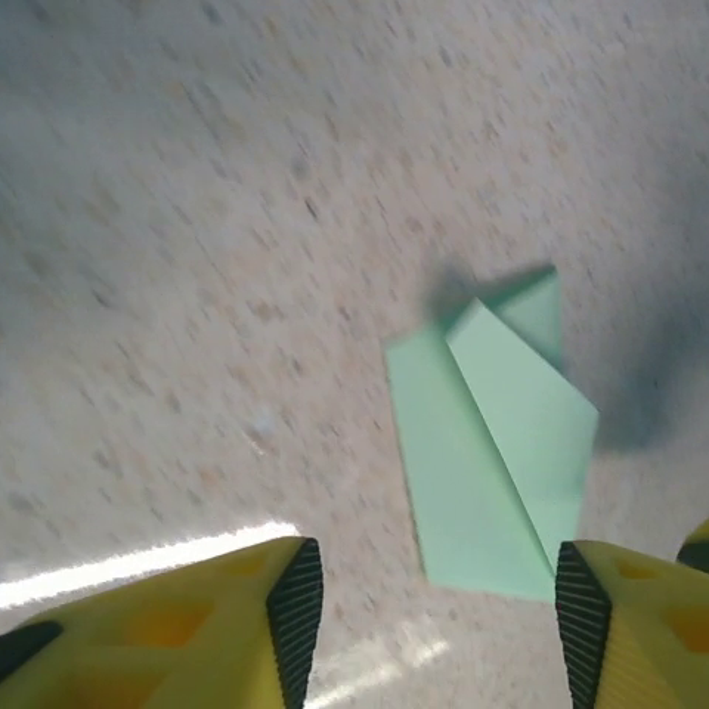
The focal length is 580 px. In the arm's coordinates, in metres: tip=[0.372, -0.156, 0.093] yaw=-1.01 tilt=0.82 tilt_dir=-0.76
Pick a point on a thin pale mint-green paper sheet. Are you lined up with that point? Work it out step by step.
Thin pale mint-green paper sheet: at (482, 542)
Where the gripper would land if it went straight down: (211, 422)
Error right in the image: about 0.111 m
Error up in the image: about -0.091 m
Image right, in the arm's axes = (cos(yaw), sin(yaw)) = (cos(-1.01), sin(-1.01)) = (0.532, -0.847)
Image up, in the arm's axes = (-sin(yaw), cos(yaw)) = (0.847, 0.532)
Move = error right * image right + error up * image up = 0.111 * (0.532, -0.847) + (-0.091) * (0.847, 0.532) = (-0.018, -0.142) m
New position = tip + move = (0.372, -0.156) + (-0.018, -0.142) = (0.354, -0.298) m
Distance to move = sqrt((-0.018)^2 + (-0.142)^2) = 0.143 m
Lined up (within 0.02 m)? 0.143 >= 0.02, so no
